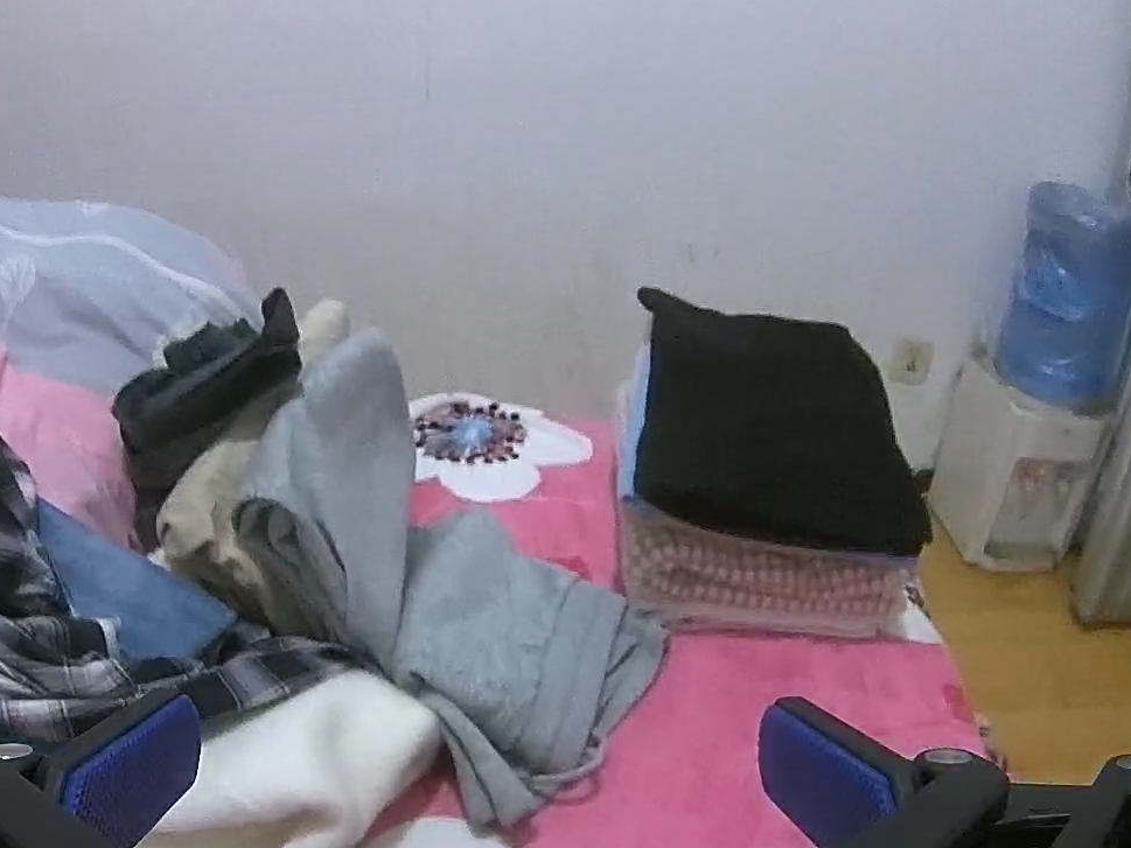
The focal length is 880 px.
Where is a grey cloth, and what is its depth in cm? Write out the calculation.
Location: (530, 663)
Opposite edges: (273, 418), (599, 760)
Size in the image = √((599 − 273)² + (760 − 418)²) = 472 px
Physical size ≈ 33.6 cm
Distance from the camera = focal length × physical size ÷ size in the image = 880 × 33.6 ÷ 472 = 62.6 cm
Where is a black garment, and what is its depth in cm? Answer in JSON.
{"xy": [769, 436], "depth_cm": 70.6}
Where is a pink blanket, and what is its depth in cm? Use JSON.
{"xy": [672, 836], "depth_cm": 53.5}
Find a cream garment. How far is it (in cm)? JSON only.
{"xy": [290, 789], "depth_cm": 48.7}
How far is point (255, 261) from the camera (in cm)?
160.9
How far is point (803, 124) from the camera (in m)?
1.369
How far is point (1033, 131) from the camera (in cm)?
127.8
